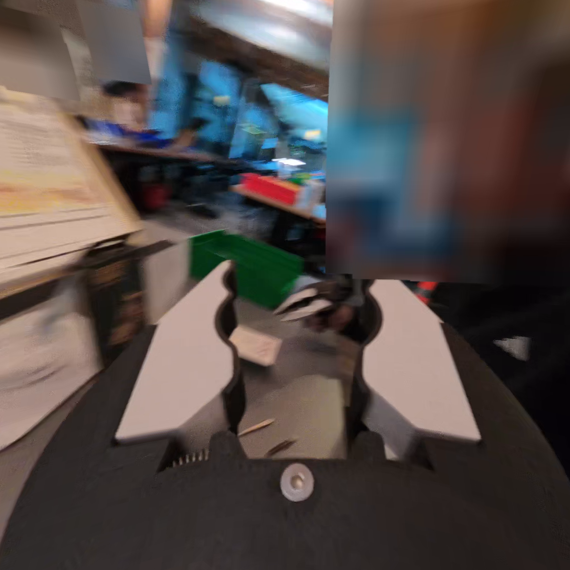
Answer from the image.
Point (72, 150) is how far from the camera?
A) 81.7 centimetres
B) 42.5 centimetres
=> B
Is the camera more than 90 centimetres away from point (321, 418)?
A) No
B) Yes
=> A
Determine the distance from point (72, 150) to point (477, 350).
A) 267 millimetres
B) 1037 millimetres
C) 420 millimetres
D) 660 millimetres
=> D
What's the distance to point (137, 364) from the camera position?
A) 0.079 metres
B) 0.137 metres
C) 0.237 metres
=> A
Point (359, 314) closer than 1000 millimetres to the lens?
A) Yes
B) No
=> A
